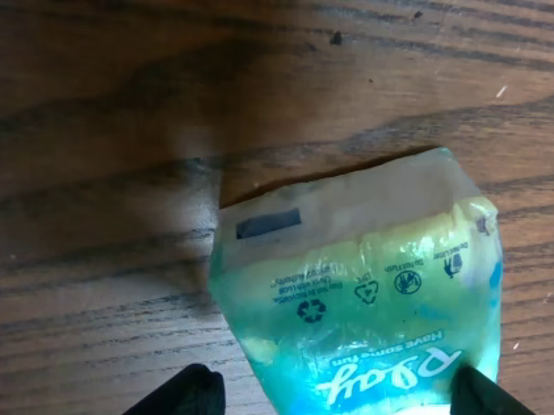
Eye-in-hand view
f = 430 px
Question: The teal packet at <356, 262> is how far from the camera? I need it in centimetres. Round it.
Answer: 8 cm or so.

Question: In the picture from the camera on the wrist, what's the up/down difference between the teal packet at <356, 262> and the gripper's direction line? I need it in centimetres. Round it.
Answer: Moving 4 cm up aligns it.

